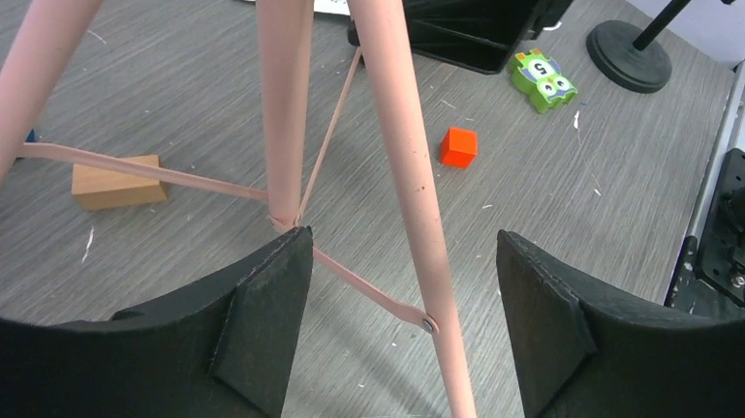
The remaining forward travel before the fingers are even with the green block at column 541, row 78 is 29.2cm.
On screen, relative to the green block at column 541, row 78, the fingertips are lower.
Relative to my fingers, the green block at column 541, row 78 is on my right.
